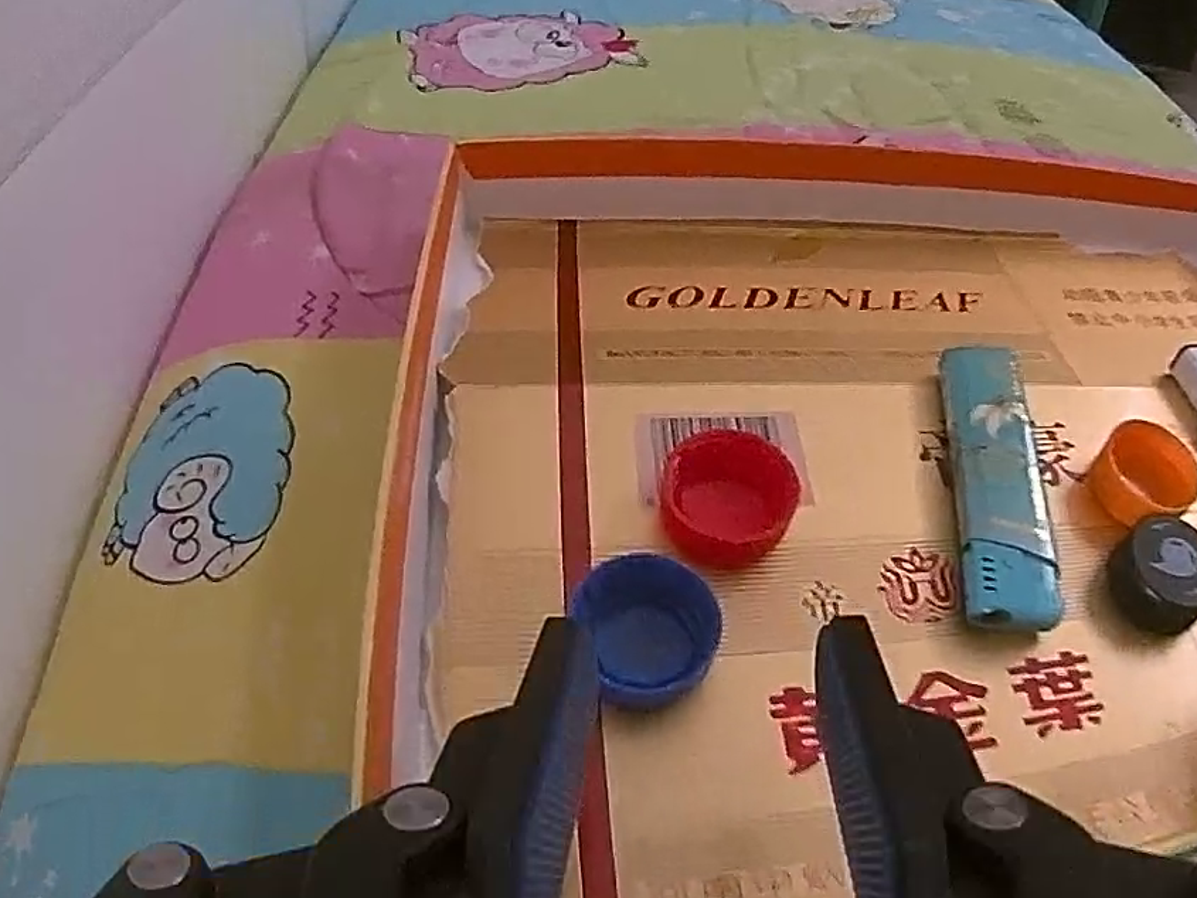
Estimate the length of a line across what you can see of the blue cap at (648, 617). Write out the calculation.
Actual size ≈ 3.2 cm
Opposite edges: (629, 554), (676, 703)
Size in the image = √((676 - 629)² + (703 - 554)²) = 156 px
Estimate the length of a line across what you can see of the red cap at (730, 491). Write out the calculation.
Actual size ≈ 3.3 cm
Opposite edges: (730, 428), (730, 570)
Size in the image = 570 - 428 = 142 px
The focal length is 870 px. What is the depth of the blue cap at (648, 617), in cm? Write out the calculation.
Distance = focal length × actual size / size in the image = 870 × 3.2 / 156 = 17.8 cm
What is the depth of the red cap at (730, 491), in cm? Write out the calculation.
Distance = focal length × actual size / size in the image = 870 × 3.3 / 142 = 20.2 cm
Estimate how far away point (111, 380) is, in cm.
21.2
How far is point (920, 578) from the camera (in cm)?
19.6
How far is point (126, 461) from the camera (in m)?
0.202
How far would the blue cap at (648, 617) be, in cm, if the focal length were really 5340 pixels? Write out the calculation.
Distance = focal length × actual size / size in the image = 5340 × 3.2 / 156 = 109.5 cm
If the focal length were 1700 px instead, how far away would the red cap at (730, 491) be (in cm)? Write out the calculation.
Distance = focal length × actual size / size in the image = 1700 × 3.3 / 142 = 39.5 cm
